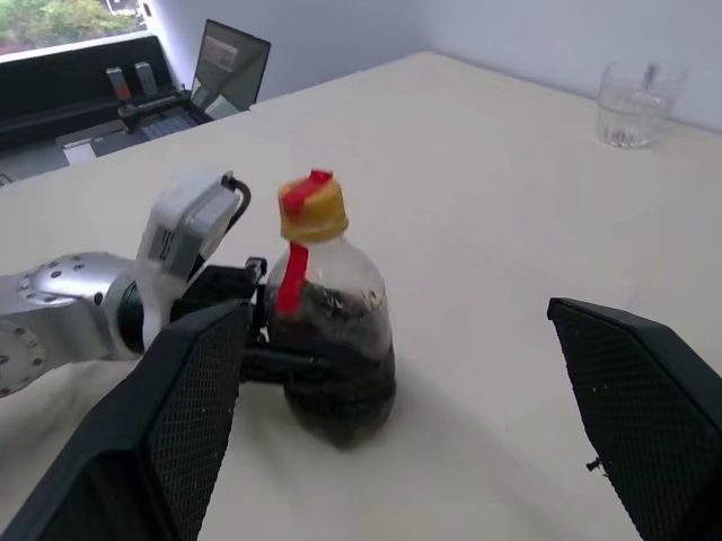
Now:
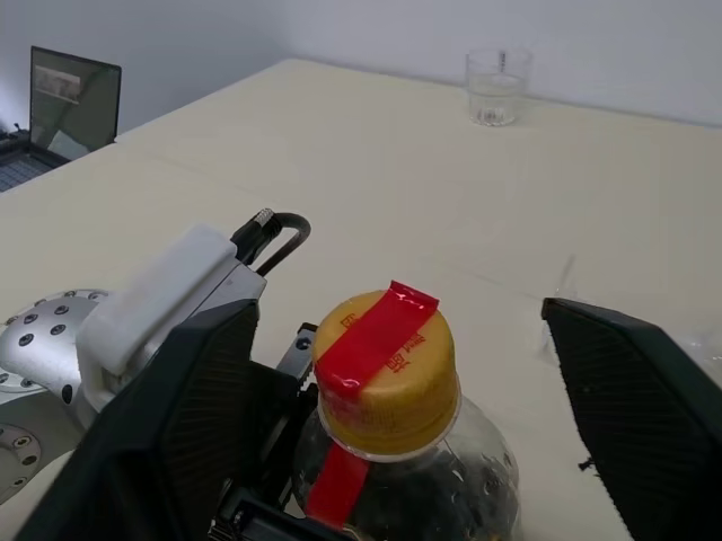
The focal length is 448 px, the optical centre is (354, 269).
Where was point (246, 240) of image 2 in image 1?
moved
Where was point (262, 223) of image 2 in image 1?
moved
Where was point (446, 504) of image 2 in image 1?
moved
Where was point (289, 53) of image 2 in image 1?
[426, 46]
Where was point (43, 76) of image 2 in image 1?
[210, 45]
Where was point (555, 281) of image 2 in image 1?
hidden
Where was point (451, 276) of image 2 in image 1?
[520, 289]
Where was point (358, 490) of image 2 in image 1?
moved
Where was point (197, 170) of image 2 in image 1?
[312, 145]
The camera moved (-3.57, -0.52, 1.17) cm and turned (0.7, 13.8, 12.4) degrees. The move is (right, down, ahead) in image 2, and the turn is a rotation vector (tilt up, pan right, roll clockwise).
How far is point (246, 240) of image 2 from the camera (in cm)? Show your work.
Same point in image 1: it moved, so can't triangulate
Estimated depth ≈ 16.1 cm
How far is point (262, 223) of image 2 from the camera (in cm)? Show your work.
Same point in image 1: it moved, so can't triangulate
Estimated depth ≈ 17.0 cm
